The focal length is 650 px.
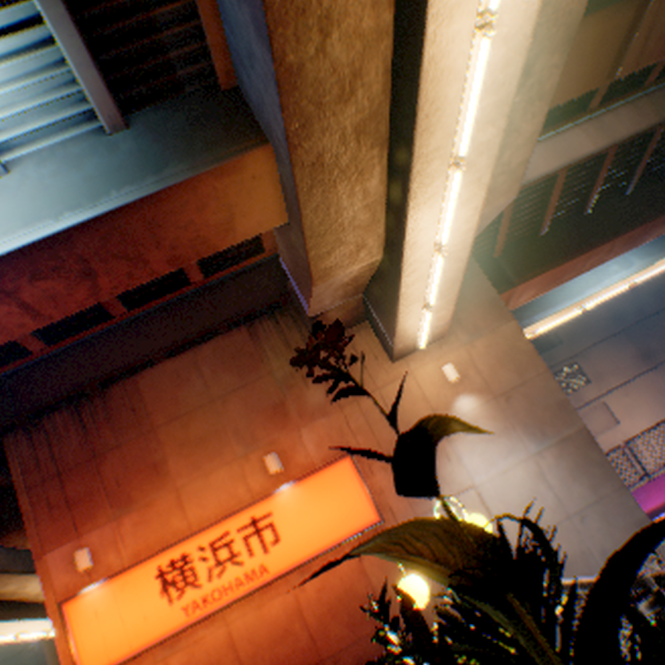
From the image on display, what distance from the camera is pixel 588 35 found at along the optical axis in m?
10.2

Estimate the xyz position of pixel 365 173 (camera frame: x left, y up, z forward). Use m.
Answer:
(-0.51, 2.35, 9.31)

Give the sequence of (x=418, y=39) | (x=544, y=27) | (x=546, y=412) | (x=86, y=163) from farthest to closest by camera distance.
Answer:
(x=546, y=412), (x=86, y=163), (x=544, y=27), (x=418, y=39)

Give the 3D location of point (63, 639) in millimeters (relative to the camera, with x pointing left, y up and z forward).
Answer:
(5453, -6213, 14139)

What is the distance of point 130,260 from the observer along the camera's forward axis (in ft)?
33.1

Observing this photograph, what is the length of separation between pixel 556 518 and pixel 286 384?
6.81 metres

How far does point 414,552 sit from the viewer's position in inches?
84.2

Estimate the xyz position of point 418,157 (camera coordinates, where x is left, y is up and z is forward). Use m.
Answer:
(-1.16, 2.34, 8.37)

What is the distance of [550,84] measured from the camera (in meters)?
9.43

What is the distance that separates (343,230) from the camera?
34.3ft

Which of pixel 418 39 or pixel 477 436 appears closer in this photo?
pixel 418 39

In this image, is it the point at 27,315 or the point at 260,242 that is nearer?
the point at 27,315

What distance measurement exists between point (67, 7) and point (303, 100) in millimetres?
2929

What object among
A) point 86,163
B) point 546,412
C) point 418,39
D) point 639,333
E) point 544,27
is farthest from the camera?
point 639,333

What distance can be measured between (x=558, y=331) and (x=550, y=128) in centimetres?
2888

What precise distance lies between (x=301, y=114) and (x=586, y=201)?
15.6 meters

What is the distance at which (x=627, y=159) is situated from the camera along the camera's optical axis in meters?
19.8

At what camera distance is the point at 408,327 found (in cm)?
1416

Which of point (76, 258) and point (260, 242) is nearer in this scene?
point (76, 258)

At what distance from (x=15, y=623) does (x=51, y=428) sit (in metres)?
8.95

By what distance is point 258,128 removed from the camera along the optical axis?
9.28m

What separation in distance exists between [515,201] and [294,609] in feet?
41.1

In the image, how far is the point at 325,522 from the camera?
14485mm
